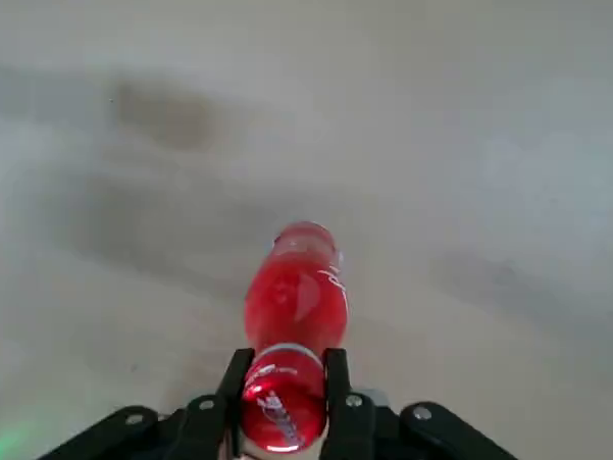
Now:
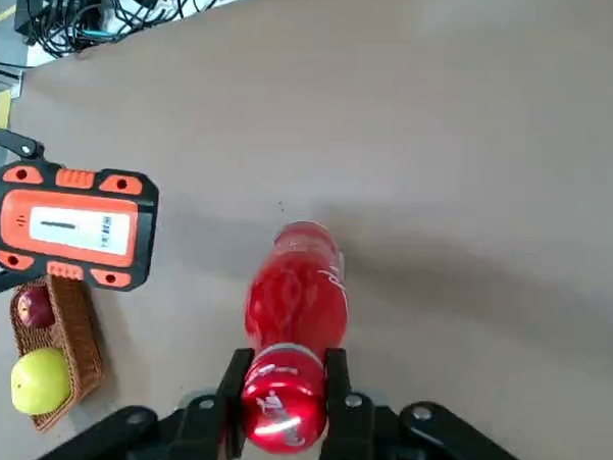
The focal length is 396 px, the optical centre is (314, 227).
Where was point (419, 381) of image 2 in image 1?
[223, 255]
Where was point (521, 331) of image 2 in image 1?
[291, 218]
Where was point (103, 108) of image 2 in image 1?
out of view
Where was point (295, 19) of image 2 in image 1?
out of view
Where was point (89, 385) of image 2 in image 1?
out of view
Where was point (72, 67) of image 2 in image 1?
out of view
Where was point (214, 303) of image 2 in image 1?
[51, 195]
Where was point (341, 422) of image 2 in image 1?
on the gripper
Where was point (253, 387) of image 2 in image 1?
moved
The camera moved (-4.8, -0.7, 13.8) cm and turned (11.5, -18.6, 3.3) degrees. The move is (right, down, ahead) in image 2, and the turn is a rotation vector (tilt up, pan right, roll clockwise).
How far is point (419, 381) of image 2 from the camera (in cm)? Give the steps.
Same point in image 1: (223, 255)
Lens distortion: small
Corrected for the turn = (223, 255) rotated by (-11.5, 18.6, -3.3) degrees = (357, 338)
Shift in x = 357 − 419 = -62 px
Pixels from centre = 357 − 314 = 43 px
Depth = (focal length × move right − pixels from centre × move ahead) / shift = (396 × (-4.8) − 43 × 13.8) / (-62) = (-1900.8 − 593.4) / (-62) = -2494.2 / (-62) = 40.2 cm
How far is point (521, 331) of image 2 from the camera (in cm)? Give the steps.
Same point in image 1: (291, 218)
Lens distortion: small
Corrected for the turn = (291, 218) rotated by (-11.5, 18.6, -3.3) degrees = (425, 298)
Shift in x = 425 − 521 = -96 px
Pixels from centre = 425 − 314 = 111 px
Depth = (focal length × move right − pixels from centre × move ahead) / shift = (396 × (-4.8) − 111 × 13.8) / (-96) = (-1900.8 − 1531.8) / (-96) = -3432.6 / (-96) = 35.8 cm
